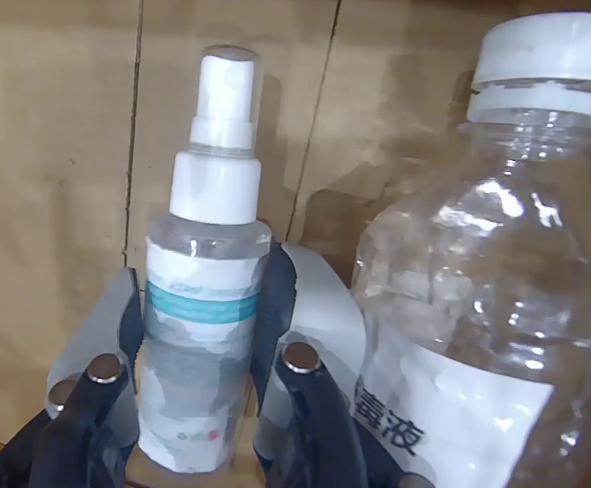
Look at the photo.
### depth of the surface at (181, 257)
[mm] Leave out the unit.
92

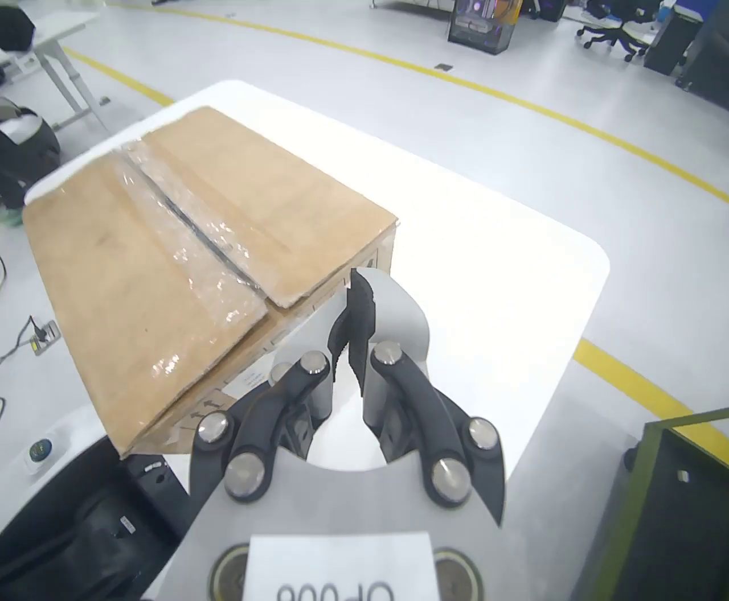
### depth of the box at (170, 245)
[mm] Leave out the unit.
223

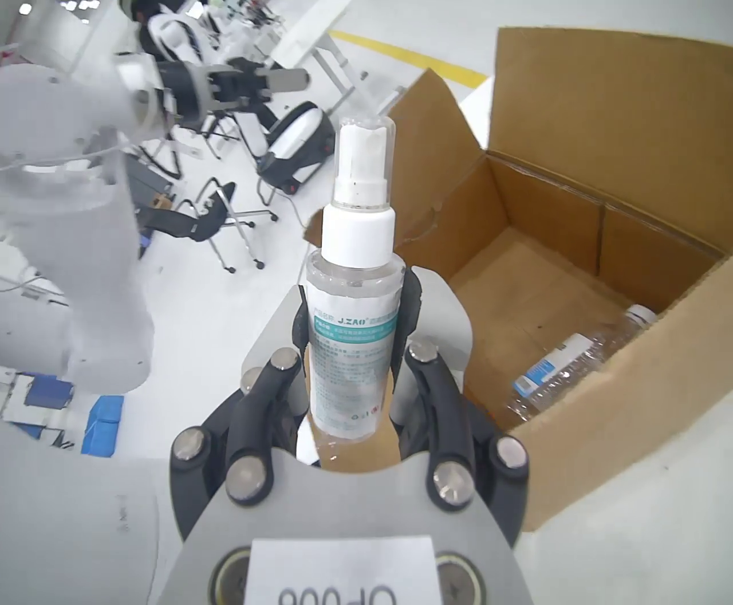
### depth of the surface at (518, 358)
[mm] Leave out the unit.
357

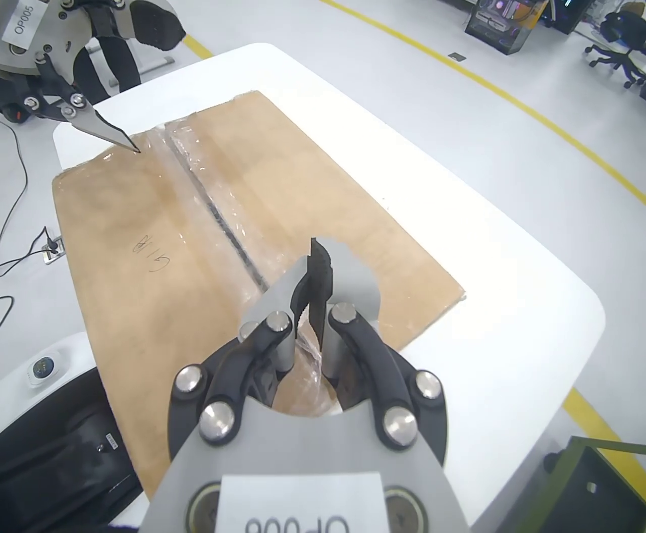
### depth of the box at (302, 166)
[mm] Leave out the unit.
231

